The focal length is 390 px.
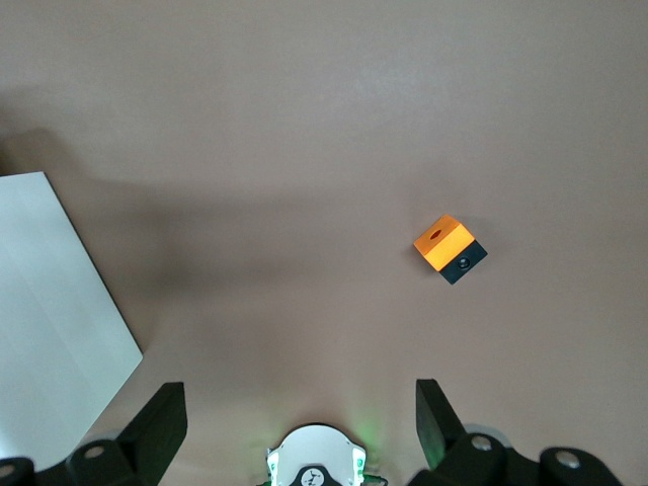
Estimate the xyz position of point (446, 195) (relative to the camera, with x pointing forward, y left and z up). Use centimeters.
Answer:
(61.9, -18.9, 7.7)

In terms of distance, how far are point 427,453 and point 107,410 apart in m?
0.785

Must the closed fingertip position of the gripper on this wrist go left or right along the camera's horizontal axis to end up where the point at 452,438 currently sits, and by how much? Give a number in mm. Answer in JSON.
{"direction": "right", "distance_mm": 47}

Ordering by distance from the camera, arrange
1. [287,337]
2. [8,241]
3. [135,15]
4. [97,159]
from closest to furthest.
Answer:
[8,241]
[135,15]
[97,159]
[287,337]

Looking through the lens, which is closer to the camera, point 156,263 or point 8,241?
point 8,241

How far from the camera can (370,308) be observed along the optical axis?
67.4 centimetres

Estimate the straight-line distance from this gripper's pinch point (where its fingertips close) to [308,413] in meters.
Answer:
0.627

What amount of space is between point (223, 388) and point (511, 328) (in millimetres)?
529

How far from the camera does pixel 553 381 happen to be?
71.4 centimetres

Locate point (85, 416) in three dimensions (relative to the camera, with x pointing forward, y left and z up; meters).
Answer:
(0.520, 0.323, -0.231)

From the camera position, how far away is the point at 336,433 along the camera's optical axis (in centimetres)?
73.7

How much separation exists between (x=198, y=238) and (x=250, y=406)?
1.092 ft

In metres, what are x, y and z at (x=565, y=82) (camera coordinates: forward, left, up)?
(0.571, -0.351, 0.239)

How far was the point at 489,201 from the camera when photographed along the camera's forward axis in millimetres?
621

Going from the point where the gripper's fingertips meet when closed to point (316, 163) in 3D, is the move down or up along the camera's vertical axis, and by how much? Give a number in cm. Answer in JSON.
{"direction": "up", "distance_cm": 18.5}

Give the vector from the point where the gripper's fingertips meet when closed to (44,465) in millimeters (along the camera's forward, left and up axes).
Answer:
(278, 310, -191)

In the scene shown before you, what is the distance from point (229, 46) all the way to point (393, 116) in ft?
0.848

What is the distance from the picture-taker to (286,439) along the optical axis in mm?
738

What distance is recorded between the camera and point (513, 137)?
0.593m

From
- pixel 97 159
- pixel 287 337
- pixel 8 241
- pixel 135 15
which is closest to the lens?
pixel 8 241

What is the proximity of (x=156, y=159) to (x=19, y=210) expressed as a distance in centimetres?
19.3

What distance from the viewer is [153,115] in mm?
585

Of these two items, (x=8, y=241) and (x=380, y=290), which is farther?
(x=380, y=290)

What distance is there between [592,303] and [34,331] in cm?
84.5

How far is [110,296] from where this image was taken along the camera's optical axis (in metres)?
0.665

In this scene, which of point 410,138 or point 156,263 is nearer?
point 410,138

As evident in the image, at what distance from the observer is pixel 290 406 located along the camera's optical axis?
2.395 feet
